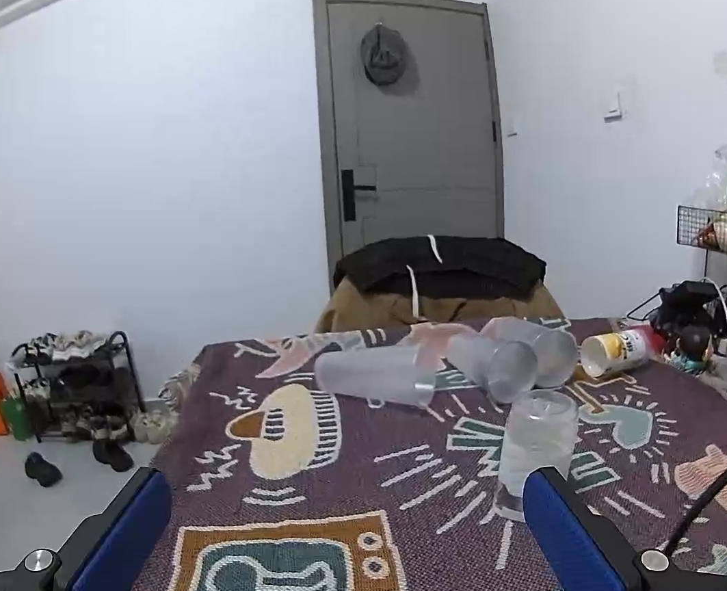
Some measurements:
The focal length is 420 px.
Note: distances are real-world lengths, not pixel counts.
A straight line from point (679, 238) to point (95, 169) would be 2.246 m long.
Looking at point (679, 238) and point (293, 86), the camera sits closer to point (679, 238).
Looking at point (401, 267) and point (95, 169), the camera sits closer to point (401, 267).
